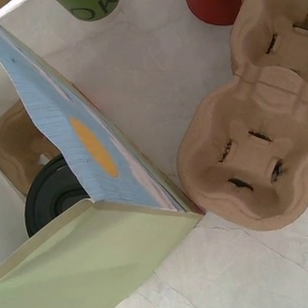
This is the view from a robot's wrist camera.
Input: From the camera, how far is the surface at (187,263)?
[A] 37.0 cm
[B] 17.3 cm
[C] 3.8 cm
[D] 8.1 cm
Output: [A] 37.0 cm
Input: The moulded pulp carrier at (271,116) is how far from the coffee at (53,191)?
[A] 4.4 cm
[B] 8.8 cm
[C] 17.6 cm
Output: [C] 17.6 cm
Input: Along the camera's optical axis, how much farther is the surface at (287,242) than the moulded pulp carrier at (271,116)?
[A] 2.5 cm
[B] 5.2 cm
Output: [B] 5.2 cm
Input: Taking the coffee at (53,191) as the reference, how far behind it is the surface at (168,181) in depth?
[A] 3.5 cm
[B] 7.4 cm
Output: [B] 7.4 cm
Input: Distance of the surface at (289,275) from camera < 70 cm?
[A] Yes
[B] No
Output: [A] Yes
Input: Next, the distance between the surface at (187,263) and the surface at (168,181).
[A] 8.2 cm
[B] 12.8 cm
[C] 5.3 cm
Output: [A] 8.2 cm
Input: What is the depth value of the surface at (123,96)?
[A] 22.0 cm
[B] 41.8 cm
Output: [B] 41.8 cm
